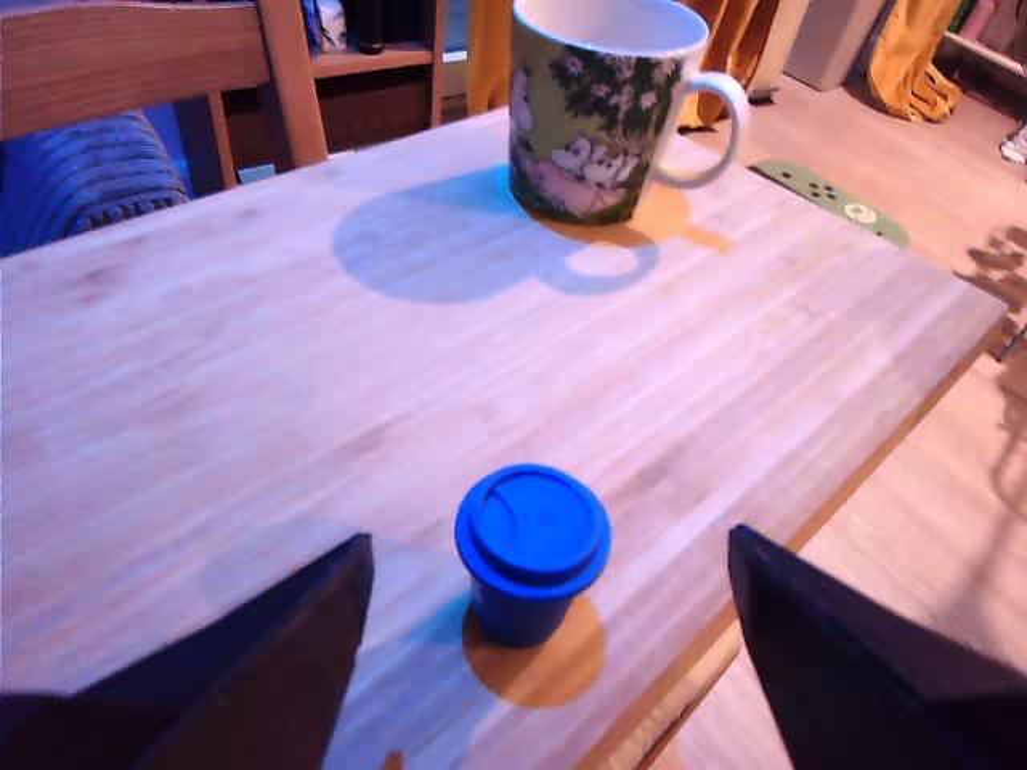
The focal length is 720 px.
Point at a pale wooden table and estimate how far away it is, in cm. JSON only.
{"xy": [243, 369], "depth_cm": 25.1}
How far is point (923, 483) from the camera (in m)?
1.271
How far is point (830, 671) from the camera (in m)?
0.091
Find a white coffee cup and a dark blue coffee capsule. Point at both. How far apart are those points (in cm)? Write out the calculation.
White coffee cup: at (602, 105), depth: about 29.4 cm
Dark blue coffee capsule: at (530, 554), depth: about 16.2 cm
Gap in the image plane: about 15.6 cm
Depth gap = 29.4 - 16.2 = 13.2 cm
Straight-line distance = sqrt(gap in the image plane^2 + depth gap^2) = sqrt(15.6^2 + 13.2^2) = 20.4 cm
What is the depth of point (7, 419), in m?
0.225
